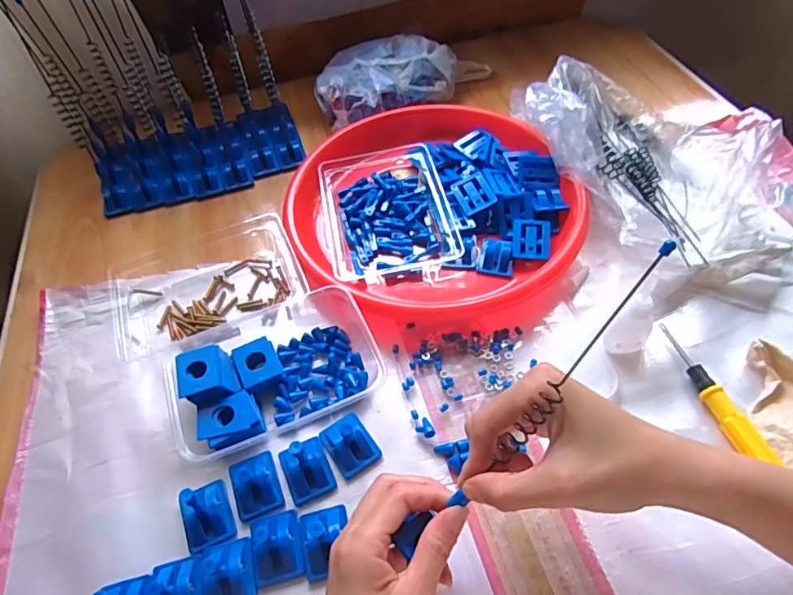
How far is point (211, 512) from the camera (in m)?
0.35
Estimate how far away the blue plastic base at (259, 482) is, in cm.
38.6
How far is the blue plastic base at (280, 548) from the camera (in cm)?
35.9
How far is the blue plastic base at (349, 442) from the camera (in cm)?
40.3
